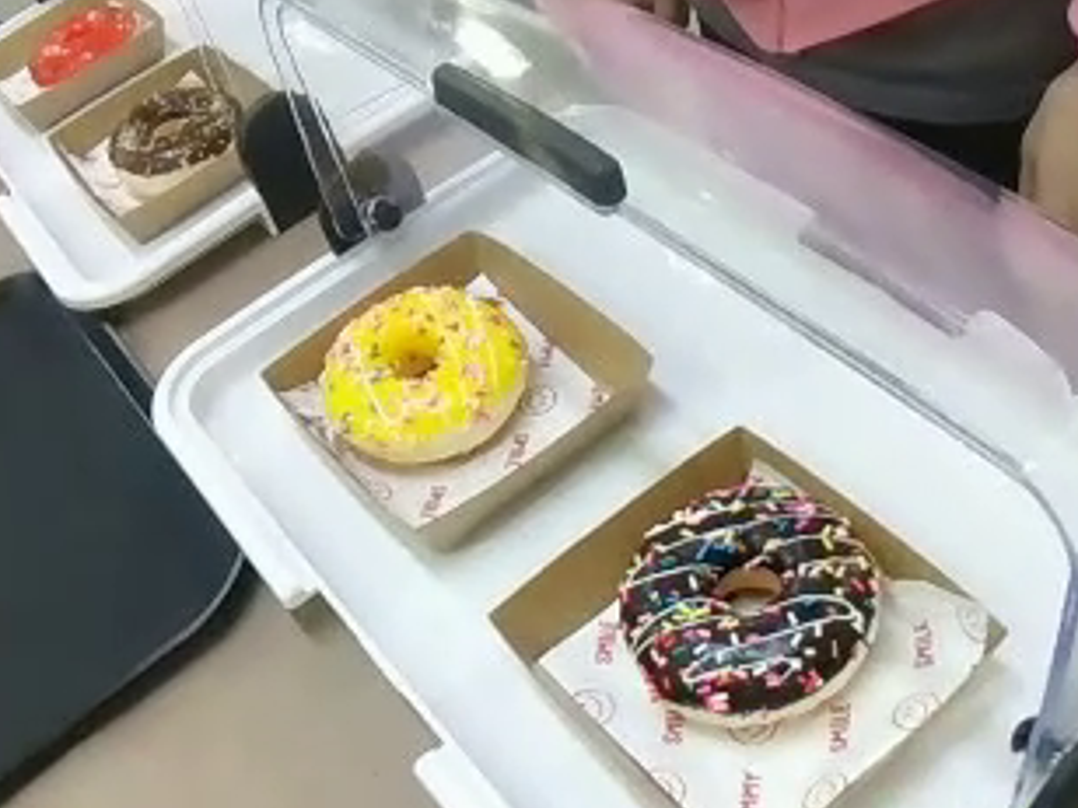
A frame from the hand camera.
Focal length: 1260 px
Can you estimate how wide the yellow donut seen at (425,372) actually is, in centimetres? ~9.2cm
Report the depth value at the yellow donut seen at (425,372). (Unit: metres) ~0.578m
